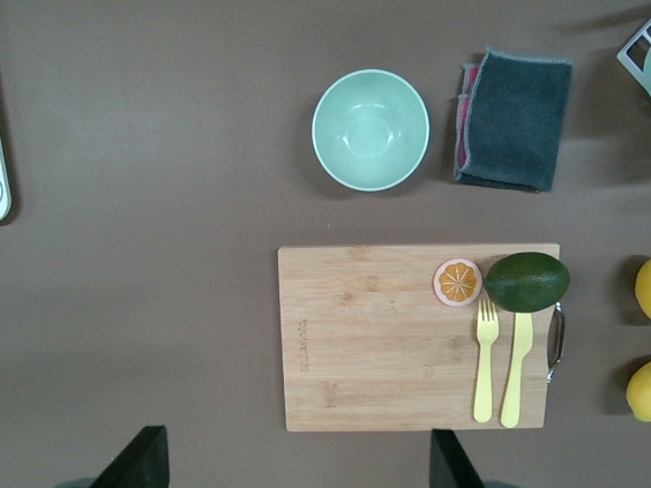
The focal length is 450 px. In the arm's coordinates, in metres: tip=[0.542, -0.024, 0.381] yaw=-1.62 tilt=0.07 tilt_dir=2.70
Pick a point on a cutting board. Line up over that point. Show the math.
Cutting board: at (380, 357)
Where the gripper would land: (329, 270)
Gap right in the picture: about 0.060 m
Gap up in the picture: about -0.108 m
Picture right, in the arm's axes = (cos(yaw), sin(yaw)) = (cos(-1.62), sin(-1.62)) = (-0.049, -0.999)
Picture up, in the arm's axes = (-sin(yaw), cos(yaw)) = (0.999, -0.049)
Move = gap right * picture right + gap up * picture up = 0.060 * (-0.049, -0.999) + (-0.108) * (0.999, -0.049) = (-0.111, -0.055) m
New position = tip + move = (0.542, -0.024) + (-0.111, -0.055) = (0.431, -0.079) m
Length of the move = sqrt((-0.111)^2 + (-0.055)^2) = 0.124 m
Lined up to begin with (within 0.02 m)? 0.124 >= 0.02, so no
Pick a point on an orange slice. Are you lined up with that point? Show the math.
Orange slice: at (457, 280)
Where the gripper would land: (329, 270)
Gap right in the picture: about 0.150 m
Gap up in the picture: about -0.013 m
Picture right, in the arm's axes = (cos(yaw), sin(yaw)) = (cos(-1.62), sin(-1.62)) = (-0.049, -0.999)
Picture up, in the arm's axes = (-sin(yaw), cos(yaw)) = (0.999, -0.049)
Move = gap right * picture right + gap up * picture up = 0.150 * (-0.049, -0.999) + (-0.013) * (0.999, -0.049) = (-0.020, -0.149) m
New position = tip + move = (0.542, -0.024) + (-0.020, -0.149) = (0.522, -0.173) m
Length of the move = sqrt((-0.020)^2 + (-0.149)^2) = 0.150 m
Lined up (within 0.02 m)? 0.150 >= 0.02, so no
